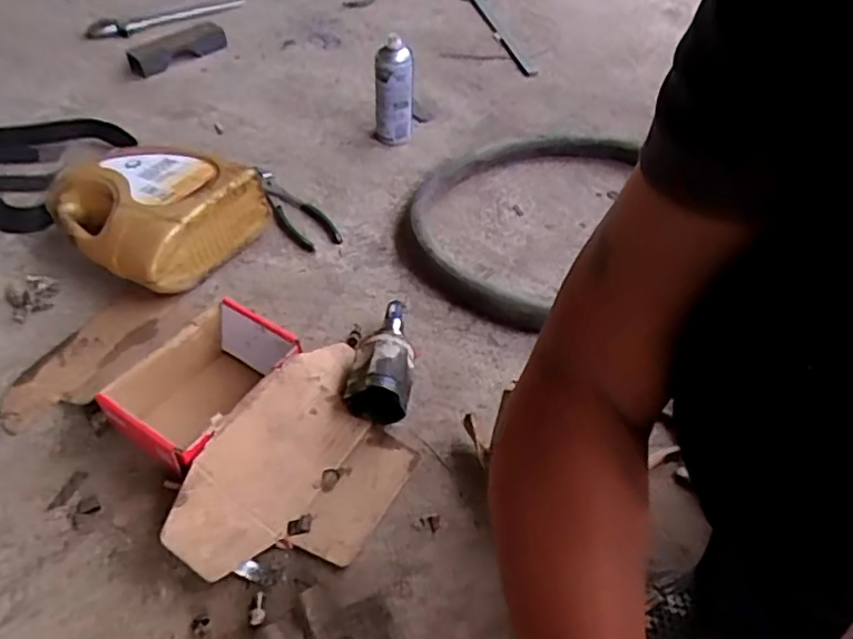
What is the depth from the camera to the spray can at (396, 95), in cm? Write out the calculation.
Edge pixels: (394, 33), (394, 145)
True size parallel to the image plane ≈ 18.5 cm
Apparent size = 145 − 33 = 112 px
Focal length ≈ 670 px
Distance from the camera = focal length × true size ÷ apparent size = 670 × 18.5 ÷ 112 = 110.7 cm
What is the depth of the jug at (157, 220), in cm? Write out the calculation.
Edge pixels: (50, 213), (271, 213)
True size parallel to the image plane ≈ 32.0 cm
Apparent size = 271 − 50 = 221 px
Distance from the camera = focal length × true size ÷ apparent size = 670 × 32.0 ÷ 221 = 97.0 cm
